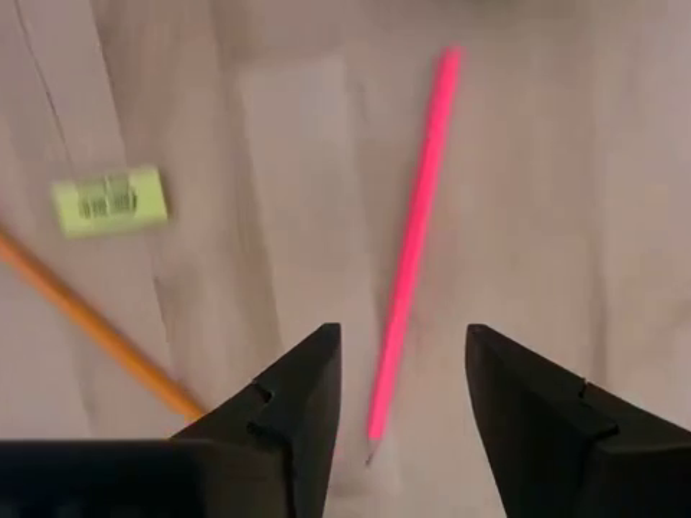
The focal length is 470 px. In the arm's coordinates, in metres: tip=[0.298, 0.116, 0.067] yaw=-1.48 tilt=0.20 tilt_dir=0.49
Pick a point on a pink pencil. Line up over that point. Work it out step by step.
Pink pencil: pixel (411, 246)
Where the gripper would land: (406, 272)
Error right in the image ≈ 0.001 m
Error up in the image ≈ 0.011 m
Image right, in the arm's axes = (cos(yaw), sin(yaw)) = (cos(-1.48), sin(-1.48)) = (0.091, -0.996)
Image up, in the arm's axes = (-sin(yaw), cos(yaw)) = (0.996, 0.091)
Move = error right * image right + error up * image up = 0.001 * (0.091, -0.996) + 0.011 * (0.996, 0.091) = (0.011, 0.000) m
Target = tip + move = (0.298, 0.116) + (0.011, 0.000) = (0.309, 0.116) m
Distance to move = sqrt(0.011^2 + 0.000^2) = 0.011 m
Already lined up (within 0.02 m)? 0.011 < 0.02, so yes
